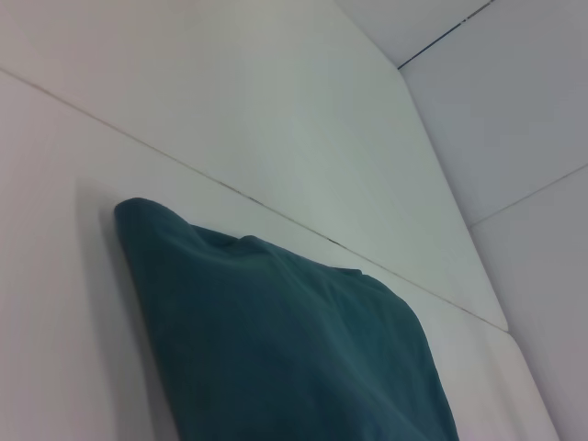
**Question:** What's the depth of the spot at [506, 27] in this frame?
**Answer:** Depth: 99 centimetres.

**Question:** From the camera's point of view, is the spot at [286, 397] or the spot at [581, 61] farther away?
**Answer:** The spot at [581, 61] is the more distant one.

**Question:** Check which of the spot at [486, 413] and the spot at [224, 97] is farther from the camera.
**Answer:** The more distant is the spot at [486, 413].

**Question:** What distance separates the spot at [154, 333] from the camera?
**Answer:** Around 28 centimetres.

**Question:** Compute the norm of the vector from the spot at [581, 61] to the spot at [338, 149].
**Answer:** Roughly 50 centimetres in a straight line.

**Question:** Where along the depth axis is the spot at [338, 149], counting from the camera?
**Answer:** It's 64 centimetres away.

